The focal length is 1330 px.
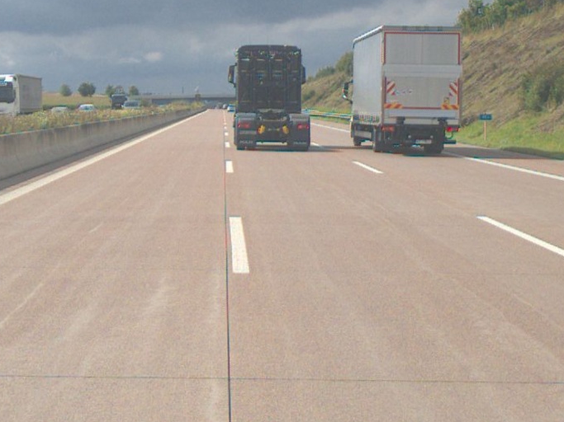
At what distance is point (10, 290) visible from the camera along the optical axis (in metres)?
10.9

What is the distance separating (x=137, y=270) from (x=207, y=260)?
114 centimetres

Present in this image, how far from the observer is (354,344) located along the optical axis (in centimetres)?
867

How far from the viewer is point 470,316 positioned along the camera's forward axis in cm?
997

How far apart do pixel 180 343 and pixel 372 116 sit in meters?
37.0

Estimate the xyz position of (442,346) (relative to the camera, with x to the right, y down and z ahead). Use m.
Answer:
(1.02, 0.82, 8.65)

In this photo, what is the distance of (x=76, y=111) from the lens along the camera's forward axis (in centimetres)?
4307

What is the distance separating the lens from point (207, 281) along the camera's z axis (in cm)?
1162

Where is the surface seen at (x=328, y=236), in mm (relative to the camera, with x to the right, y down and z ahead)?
(536, 279, 15646)

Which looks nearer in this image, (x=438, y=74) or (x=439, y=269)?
(x=439, y=269)

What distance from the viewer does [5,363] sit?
7.88 meters

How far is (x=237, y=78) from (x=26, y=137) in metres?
18.5

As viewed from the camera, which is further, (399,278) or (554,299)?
(399,278)

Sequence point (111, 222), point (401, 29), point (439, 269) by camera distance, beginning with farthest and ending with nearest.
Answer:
point (401, 29) > point (111, 222) > point (439, 269)

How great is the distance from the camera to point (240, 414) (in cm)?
672

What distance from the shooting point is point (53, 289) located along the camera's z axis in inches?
433

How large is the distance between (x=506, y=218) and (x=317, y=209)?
276 cm

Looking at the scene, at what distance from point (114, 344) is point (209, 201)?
1227cm

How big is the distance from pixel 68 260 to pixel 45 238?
2007 mm

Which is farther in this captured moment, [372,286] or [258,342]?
[372,286]

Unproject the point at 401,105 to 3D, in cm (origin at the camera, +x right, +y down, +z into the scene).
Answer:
(369, -309, 4120)

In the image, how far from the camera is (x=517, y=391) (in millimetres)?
7264

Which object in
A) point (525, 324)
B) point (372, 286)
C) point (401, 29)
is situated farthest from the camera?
point (401, 29)
